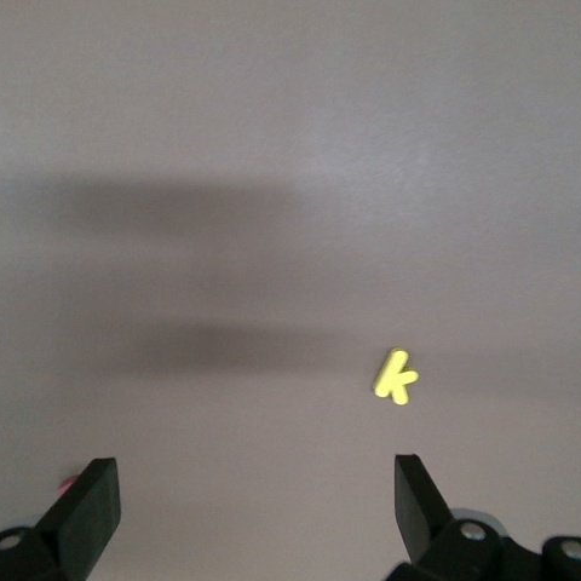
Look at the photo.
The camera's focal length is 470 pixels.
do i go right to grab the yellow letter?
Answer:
yes
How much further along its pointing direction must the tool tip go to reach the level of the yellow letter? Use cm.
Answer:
13.3 centimeters
